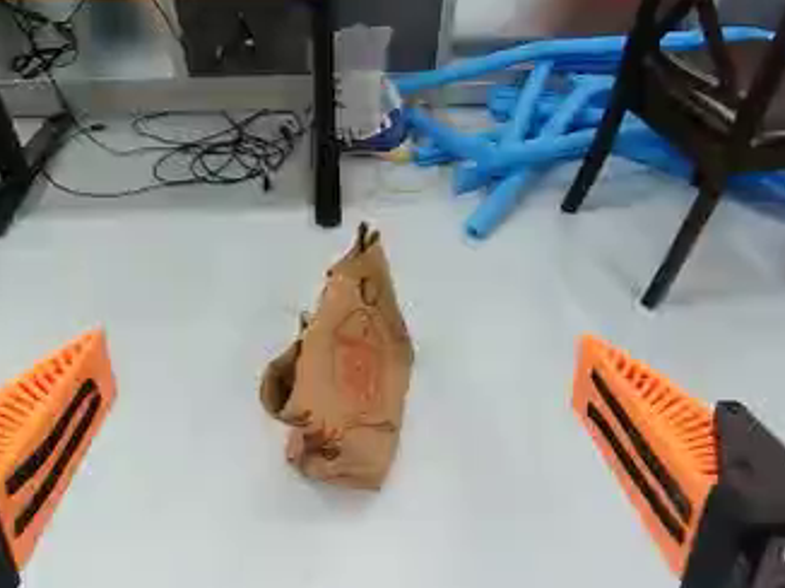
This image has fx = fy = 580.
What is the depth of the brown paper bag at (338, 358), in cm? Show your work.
Physical size ≈ 43.4 cm
Opposite edges: (317, 477), (362, 226)
Size in the image = √((362 - 317)² + (477 - 226)²) = 255 px
Depth = focal length × physical size / size in the image = 580 × 43.4 / 255 = 98.7 cm
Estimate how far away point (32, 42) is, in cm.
160.0
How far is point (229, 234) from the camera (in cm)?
152.5
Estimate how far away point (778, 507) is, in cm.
11.5
